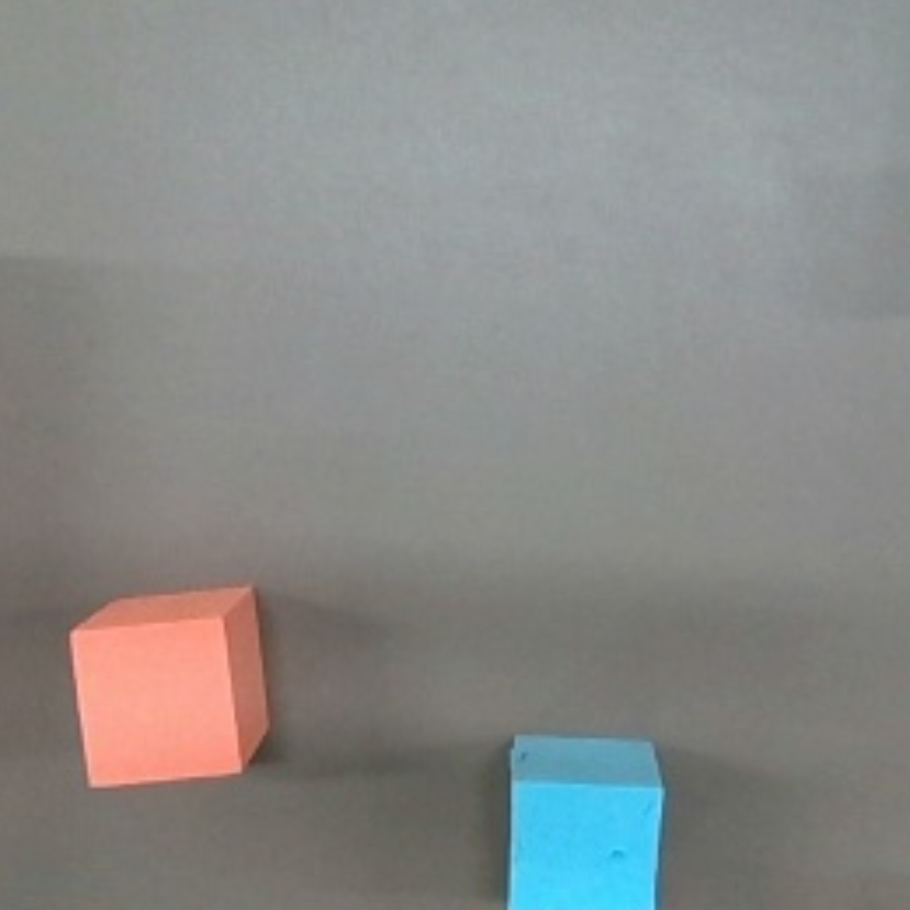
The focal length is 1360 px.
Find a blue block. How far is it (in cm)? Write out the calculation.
Location: (586, 789)
Opposite edges: (513, 831), (660, 835)
Size in pixels = sqrt((660 - 513)^2 + (835 - 831)^2) = 147 px
Real size ≈ 5.7 cm
Depth = focal length * real size / size in pixels = 1360 * 5.7 / 147 = 52.7 cm
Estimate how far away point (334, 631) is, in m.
0.576
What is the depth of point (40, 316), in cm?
56.2
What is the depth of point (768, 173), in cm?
55.6
